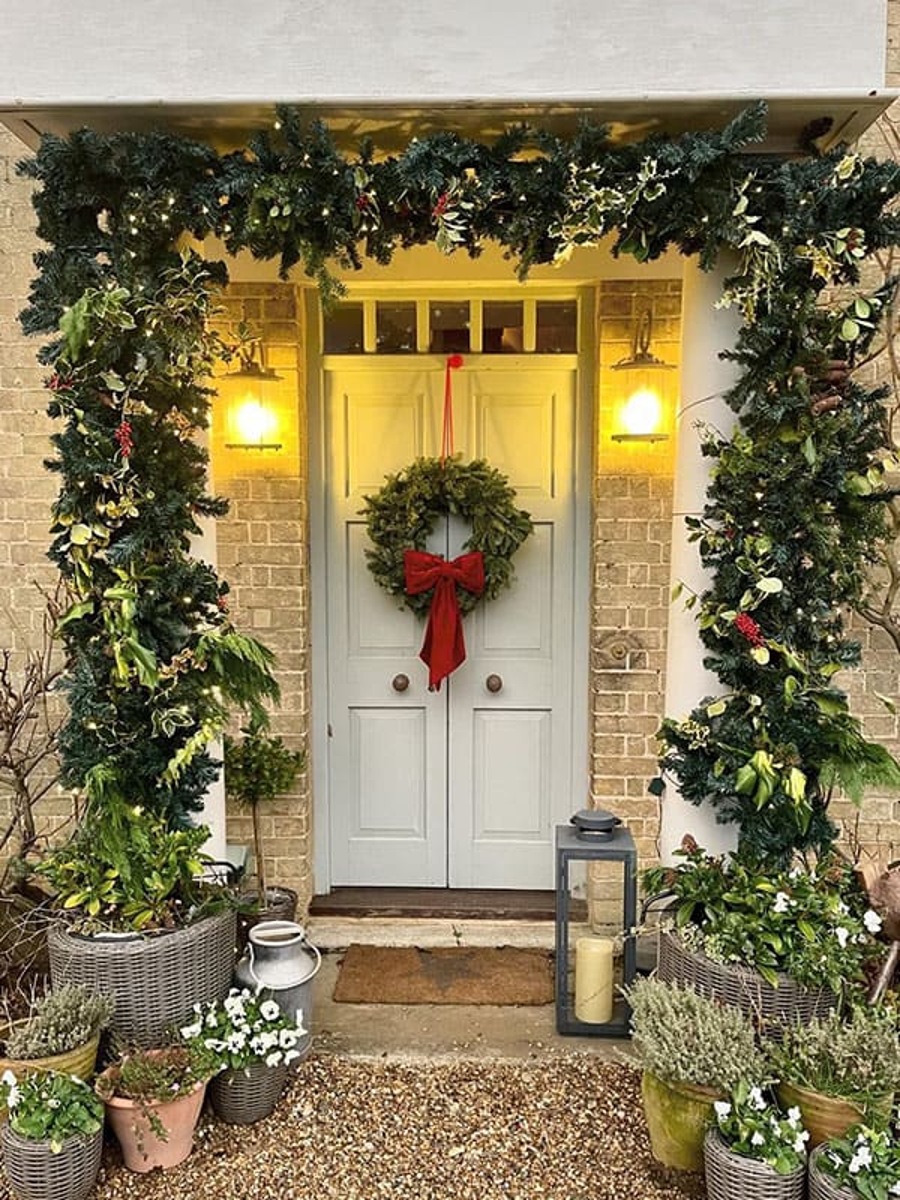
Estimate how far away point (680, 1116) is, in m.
2.293
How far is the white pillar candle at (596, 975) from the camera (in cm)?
300.6
